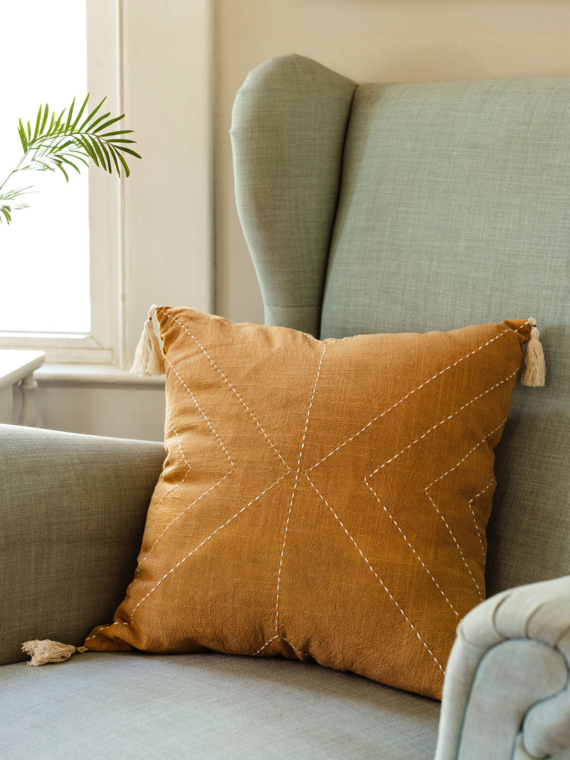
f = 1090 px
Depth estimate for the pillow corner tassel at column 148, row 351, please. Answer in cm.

The range from the camera to the pillow corner tassel at column 148, row 351 is 132.2 cm.

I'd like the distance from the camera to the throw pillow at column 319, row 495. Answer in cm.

Looking through the camera, the throw pillow at column 319, row 495 is about 113.1 cm away.

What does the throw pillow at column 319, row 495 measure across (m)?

Width-wise, the throw pillow at column 319, row 495 comes in at 0.485 m.

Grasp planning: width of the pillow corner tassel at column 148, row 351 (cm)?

The width across the pillow corner tassel at column 148, row 351 works out to 3.2 cm.

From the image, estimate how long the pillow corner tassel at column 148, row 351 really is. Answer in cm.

Lengthwise, the pillow corner tassel at column 148, row 351 comes in at around 8.9 cm.

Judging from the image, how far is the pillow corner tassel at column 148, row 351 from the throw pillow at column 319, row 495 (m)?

Measured point to point, the pillow corner tassel at column 148, row 351 and the throw pillow at column 319, row 495 are 0.318 m apart.

